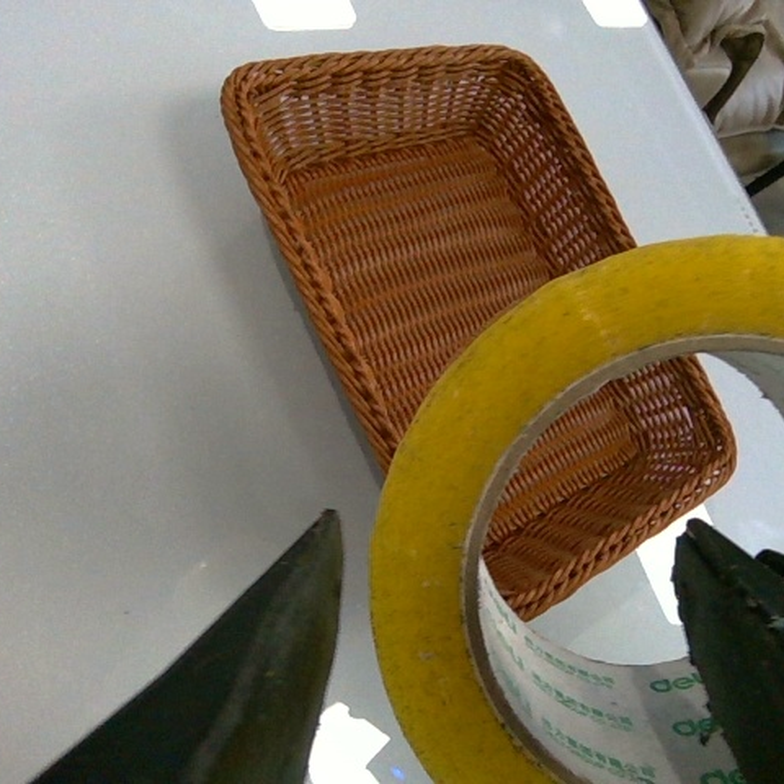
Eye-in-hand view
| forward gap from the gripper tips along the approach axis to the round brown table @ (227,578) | round brown table not visible |
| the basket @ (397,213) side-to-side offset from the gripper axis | left 0.041 m |
